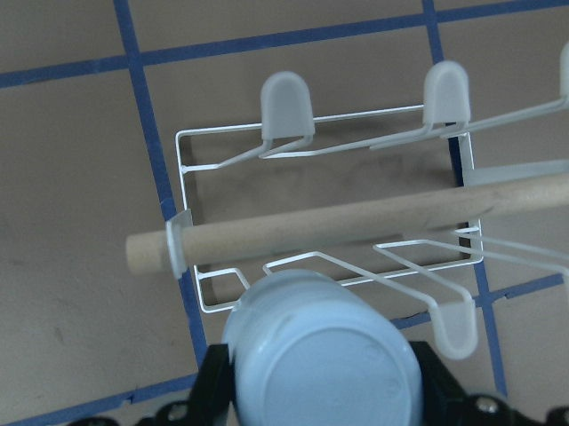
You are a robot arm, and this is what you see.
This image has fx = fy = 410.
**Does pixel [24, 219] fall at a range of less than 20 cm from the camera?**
No.

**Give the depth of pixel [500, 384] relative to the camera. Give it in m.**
It's roughly 0.355 m from the lens.

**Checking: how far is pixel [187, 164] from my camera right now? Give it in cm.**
About 30.4 cm.

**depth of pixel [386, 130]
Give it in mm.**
Its depth is about 331 mm.

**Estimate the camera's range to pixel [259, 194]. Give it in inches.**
I'd estimate 12.4 in.

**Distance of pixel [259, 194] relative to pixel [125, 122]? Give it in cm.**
Somewhere around 10.9 cm.

